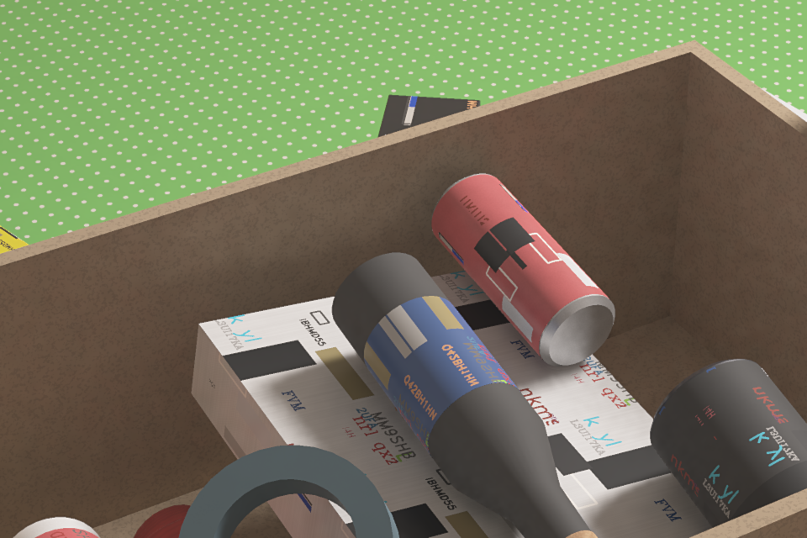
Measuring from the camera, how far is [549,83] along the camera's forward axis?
142.09 inches

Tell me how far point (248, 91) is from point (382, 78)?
229 mm

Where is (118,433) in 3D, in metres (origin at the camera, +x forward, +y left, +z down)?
(1.315, 0.176, 0.102)

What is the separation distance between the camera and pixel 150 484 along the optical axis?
1351mm

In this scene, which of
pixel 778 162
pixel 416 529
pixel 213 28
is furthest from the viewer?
pixel 213 28

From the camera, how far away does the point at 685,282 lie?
1487 millimetres

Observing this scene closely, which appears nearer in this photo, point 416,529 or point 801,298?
point 416,529

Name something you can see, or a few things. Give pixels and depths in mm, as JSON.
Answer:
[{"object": "can", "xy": [523, 270], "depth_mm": 1259}]

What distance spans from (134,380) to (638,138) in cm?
37.3

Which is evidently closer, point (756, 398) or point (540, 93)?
point (756, 398)

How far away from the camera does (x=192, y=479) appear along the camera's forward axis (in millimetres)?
1367

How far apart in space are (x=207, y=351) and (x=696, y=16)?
267.1 centimetres

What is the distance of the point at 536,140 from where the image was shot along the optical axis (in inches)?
53.74

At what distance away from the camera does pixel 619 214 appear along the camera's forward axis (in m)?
1.440

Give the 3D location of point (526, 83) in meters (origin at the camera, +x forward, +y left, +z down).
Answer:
(3.610, -0.209, -0.315)

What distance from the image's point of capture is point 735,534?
1.021 m

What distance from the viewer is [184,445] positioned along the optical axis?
134.8cm

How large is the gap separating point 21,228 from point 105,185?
16.5cm
